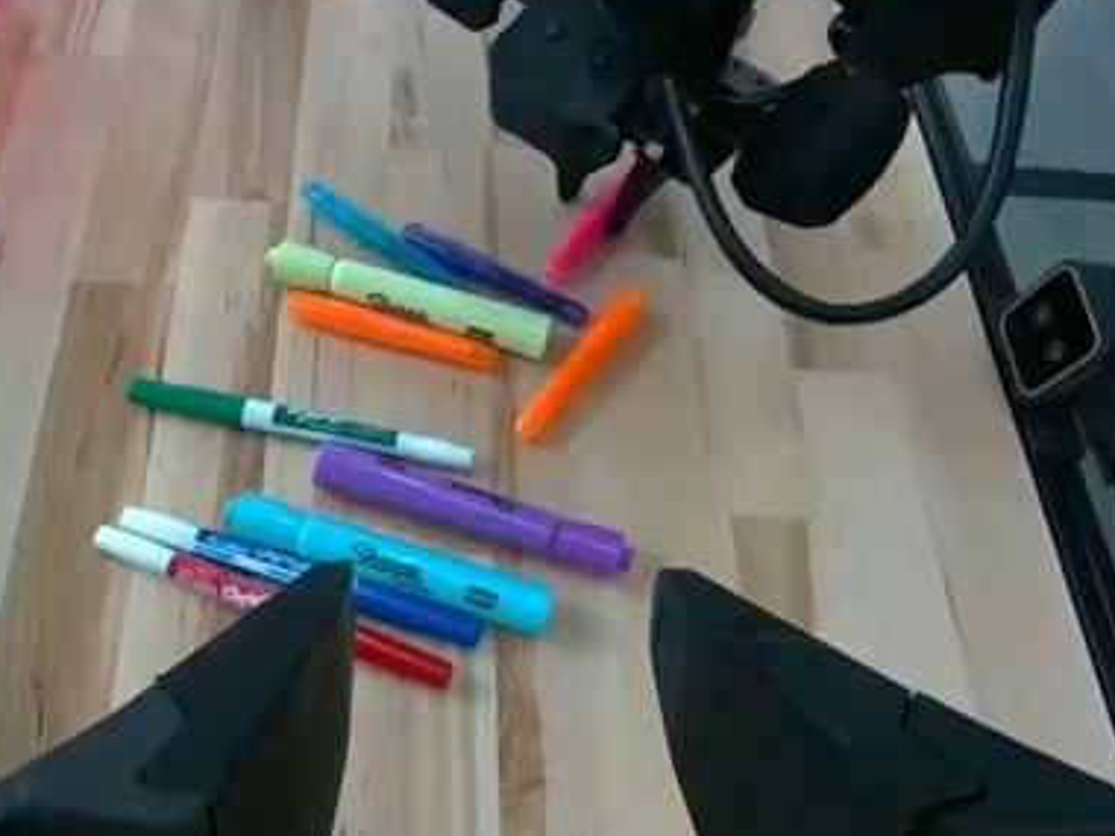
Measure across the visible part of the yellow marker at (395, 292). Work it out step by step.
Actual span ~ 12.1 cm
Endpoints: (268, 254), (546, 339)
Span in pixels = sqrt((546 - 268)**2 + (339 - 254)**2) = 291 px
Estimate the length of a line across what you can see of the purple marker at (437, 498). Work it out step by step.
Actual span ~ 12.1 cm
Endpoints: (317, 460), (633, 561)
Span in pixels = sqrt((633 - 317)**2 + (561 - 460)**2) = 332 px
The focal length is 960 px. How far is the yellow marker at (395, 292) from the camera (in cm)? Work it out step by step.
Distance = focal length * actual span / span in pixels = 960 * 12.1 / 291 = 39.9 cm
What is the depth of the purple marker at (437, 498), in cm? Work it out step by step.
Distance = focal length * actual span / span in pixels = 960 * 12.1 / 332 = 35.0 cm
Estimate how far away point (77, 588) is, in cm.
34.0
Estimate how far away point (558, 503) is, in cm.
37.0
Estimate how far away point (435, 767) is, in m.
0.32
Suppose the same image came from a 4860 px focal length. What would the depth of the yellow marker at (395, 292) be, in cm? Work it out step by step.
Distance = focal length * actual span / span in pixels = 4860 * 12.1 / 291 = 202.1 cm
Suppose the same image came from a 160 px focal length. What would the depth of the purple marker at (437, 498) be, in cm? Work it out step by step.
Distance = focal length * actual span / span in pixels = 160 * 12.1 / 332 = 5.8 cm
